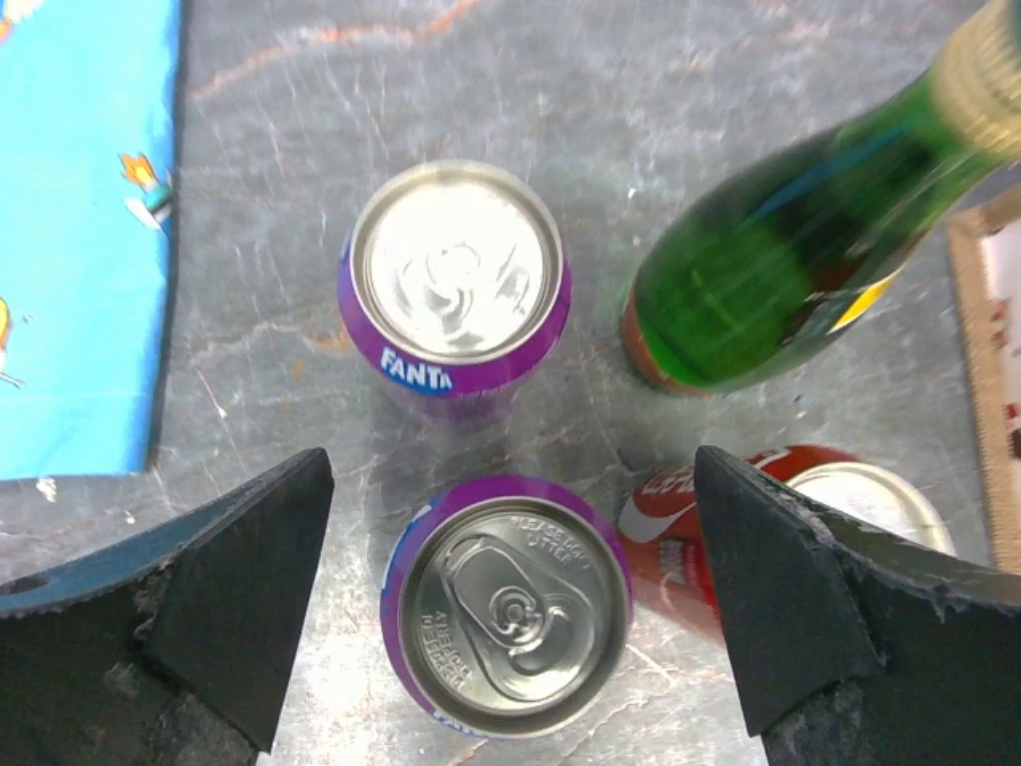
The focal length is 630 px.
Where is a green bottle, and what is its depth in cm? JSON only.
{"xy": [782, 256], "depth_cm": 16.2}
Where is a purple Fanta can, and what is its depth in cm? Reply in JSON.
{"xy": [455, 278], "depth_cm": 15.7}
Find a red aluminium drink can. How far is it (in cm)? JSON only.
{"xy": [661, 530], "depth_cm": 19.9}
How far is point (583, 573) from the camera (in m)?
0.148
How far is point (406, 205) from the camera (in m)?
0.160
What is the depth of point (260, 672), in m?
0.108
